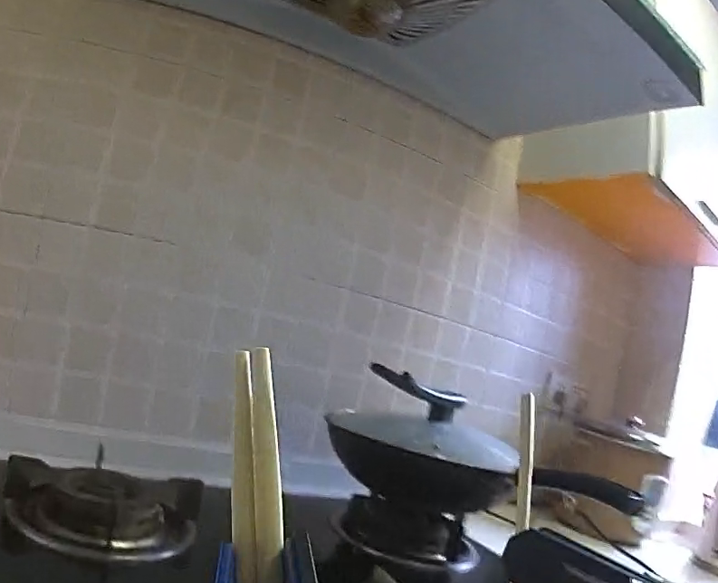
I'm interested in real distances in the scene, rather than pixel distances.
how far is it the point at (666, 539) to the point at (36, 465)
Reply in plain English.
Straight line: 1.337 m.
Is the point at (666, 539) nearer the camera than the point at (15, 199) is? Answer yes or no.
No.
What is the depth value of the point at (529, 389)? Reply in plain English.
Estimated at 1.218 m.
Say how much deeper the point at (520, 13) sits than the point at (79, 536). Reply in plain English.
The gap is 0.280 m.
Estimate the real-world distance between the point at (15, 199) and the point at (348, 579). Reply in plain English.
0.687 m
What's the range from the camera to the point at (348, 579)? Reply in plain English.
Somewhere near 0.542 m.
